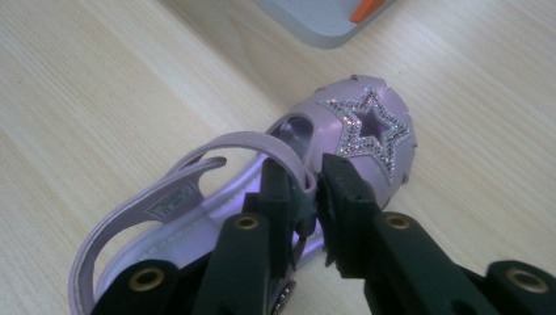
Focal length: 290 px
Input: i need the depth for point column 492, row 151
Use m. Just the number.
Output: 0.190
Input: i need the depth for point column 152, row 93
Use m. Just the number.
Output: 0.172
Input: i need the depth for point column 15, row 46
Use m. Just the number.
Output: 0.171
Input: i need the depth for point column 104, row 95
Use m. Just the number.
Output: 0.167
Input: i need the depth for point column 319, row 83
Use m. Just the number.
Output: 0.192
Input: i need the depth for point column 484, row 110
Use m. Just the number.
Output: 0.202
